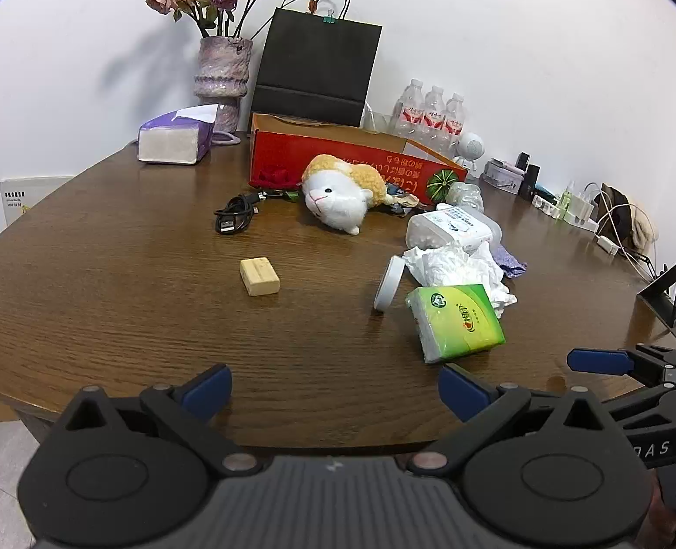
How much is the distance from pixel (175, 404) to pixel (441, 58), in centimetres? Say it as you would aloud.
ninety-six centimetres
distance from camera to pixel (441, 58), in centimetres? Say it as you would aloud.
seventy-two centimetres
nearer the camera? pixel (175, 404) or pixel (294, 311)
pixel (175, 404)
From this vantage point, how far off is pixel (281, 220), in centimetres? Say it as you would aloud.
thirty-three centimetres
Estimate depth: pixel (224, 360). Give it in centimetres. Say it as you would aloud.
seventeen centimetres
Given pixel (228, 91) and pixel (419, 102), return the one closer to the camera.
pixel (228, 91)
Now find how far pixel (228, 91) is from pixel (281, 220). Give it in centimetres. Say it as you would aloud.
forty-nine centimetres
